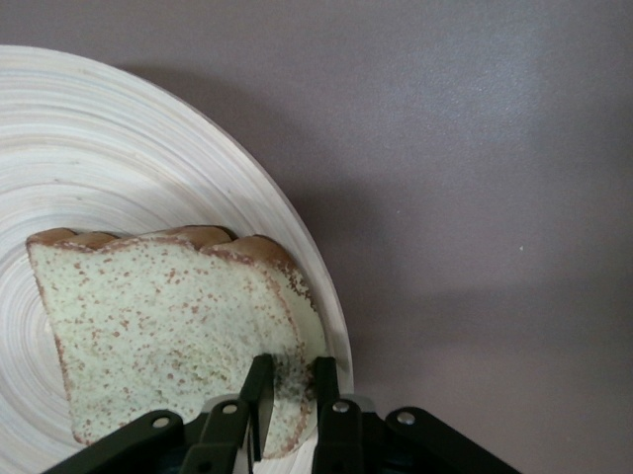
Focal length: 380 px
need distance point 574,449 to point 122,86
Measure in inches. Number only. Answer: 11.0
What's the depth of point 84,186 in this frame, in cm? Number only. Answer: 18.4
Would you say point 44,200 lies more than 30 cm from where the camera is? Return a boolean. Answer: False
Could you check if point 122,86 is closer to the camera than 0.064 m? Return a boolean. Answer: False
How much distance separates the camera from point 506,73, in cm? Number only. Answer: 16.9
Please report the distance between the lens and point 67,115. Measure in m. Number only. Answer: 0.166
